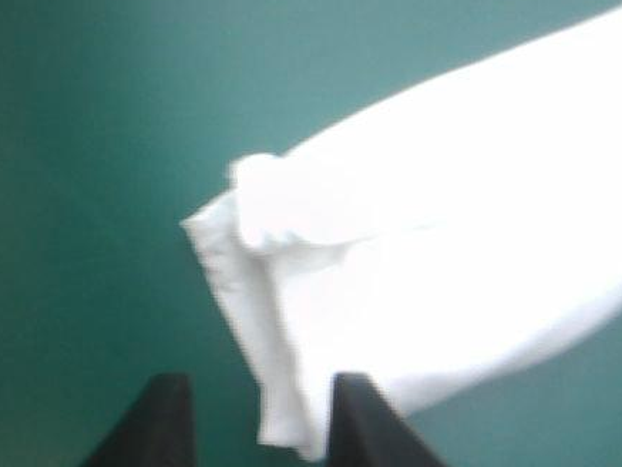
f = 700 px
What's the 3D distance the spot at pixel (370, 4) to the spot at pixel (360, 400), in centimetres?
28.2 cm
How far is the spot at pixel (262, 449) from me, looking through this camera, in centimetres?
31.9 cm
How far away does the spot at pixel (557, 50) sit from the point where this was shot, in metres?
0.329 m
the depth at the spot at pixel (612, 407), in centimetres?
32.4 cm
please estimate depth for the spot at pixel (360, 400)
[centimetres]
10.4 cm
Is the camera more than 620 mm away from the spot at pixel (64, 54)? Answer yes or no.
No
